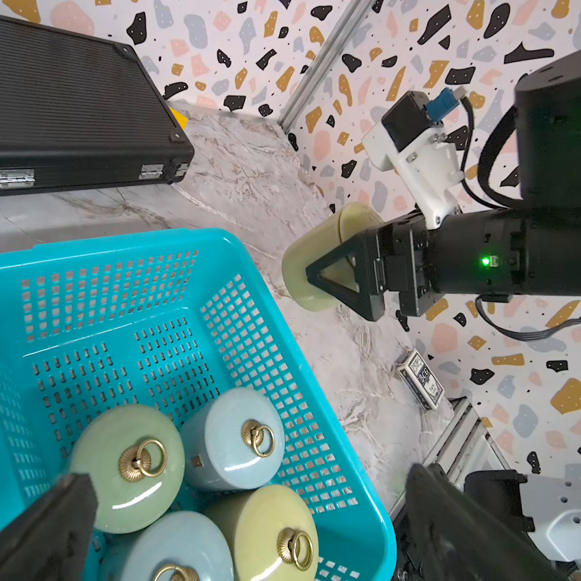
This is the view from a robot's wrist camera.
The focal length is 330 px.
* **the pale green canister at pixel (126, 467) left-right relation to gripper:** left
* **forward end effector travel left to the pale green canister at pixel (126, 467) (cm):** 9
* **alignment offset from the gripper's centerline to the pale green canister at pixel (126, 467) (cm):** left by 8, down by 10
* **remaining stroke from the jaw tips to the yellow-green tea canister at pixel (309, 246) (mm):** 251
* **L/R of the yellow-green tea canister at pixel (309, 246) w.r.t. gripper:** right
